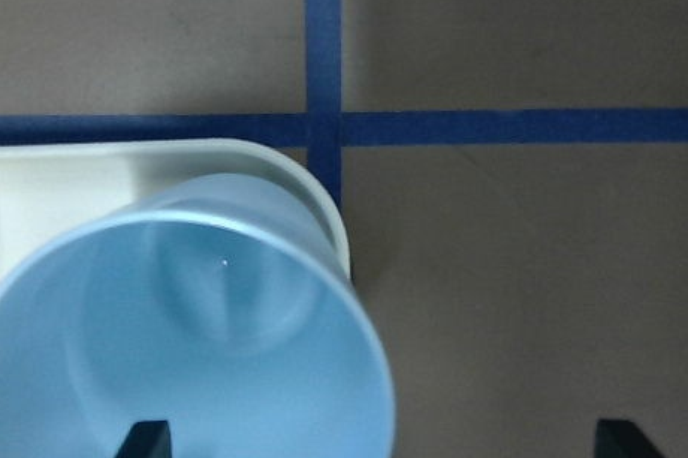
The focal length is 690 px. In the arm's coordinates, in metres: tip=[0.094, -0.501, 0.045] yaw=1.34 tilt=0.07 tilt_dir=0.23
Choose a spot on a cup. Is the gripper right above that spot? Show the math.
Cup: pixel (201, 309)
Where the gripper would land: (372, 343)
Error right in the picture ≈ -0.051 m
Error up in the picture ≈ 0.014 m
Picture right, in the arm's axes = (cos(yaw), sin(yaw)) = (cos(1.34), sin(1.34)) = (0.229, 0.973)
Picture up, in the arm's axes = (-sin(yaw), cos(yaw)) = (-0.973, 0.229)
Move = error right × picture right + error up × picture up = -0.051 × (0.229, 0.973) + 0.014 × (-0.973, 0.229) = (-0.025, -0.046) m
New position = tip + move = (0.094, -0.501) + (-0.025, -0.046) = (0.069, -0.547) m
Length of the move = √((-0.025)² + (-0.046)²) = 0.052 m
Lined up (within 0.02 m)? 0.052 ≥ 0.02, so no
